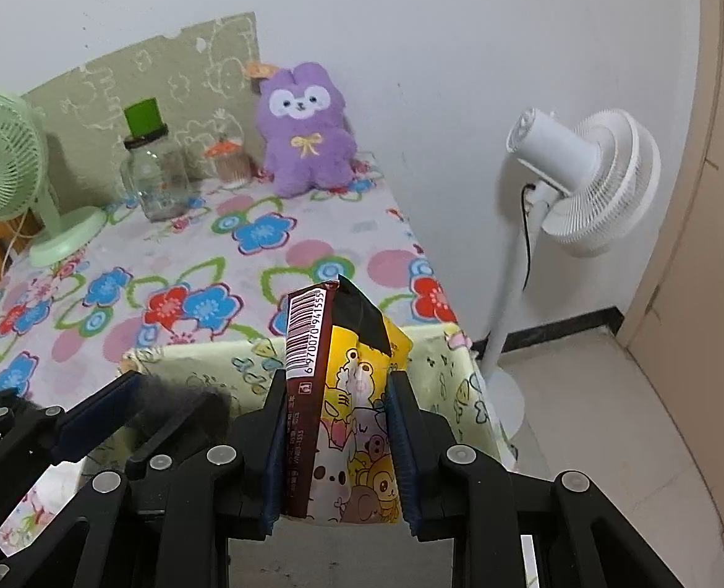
What's the depth to the spot at (209, 414), in centimetres? Digits only. -> 13.4
In this picture, how far from the camera is the spot at (370, 318), in centimetres? Digits only. -> 12.6
I'd like the distance from the camera to the spot at (27, 360). Give it in centimetres. Digits only. -> 32.1
